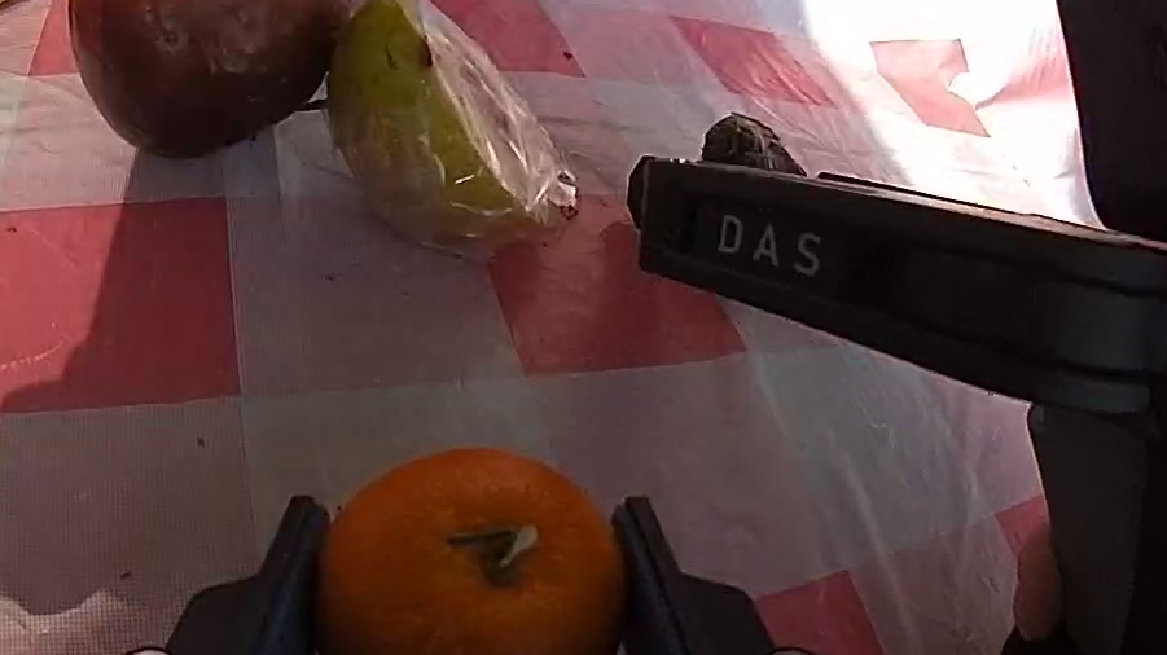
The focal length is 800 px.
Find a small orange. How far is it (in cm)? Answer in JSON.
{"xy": [472, 587], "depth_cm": 9.0}
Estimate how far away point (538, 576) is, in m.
0.092
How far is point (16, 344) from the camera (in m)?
0.138
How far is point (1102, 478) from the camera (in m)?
0.074
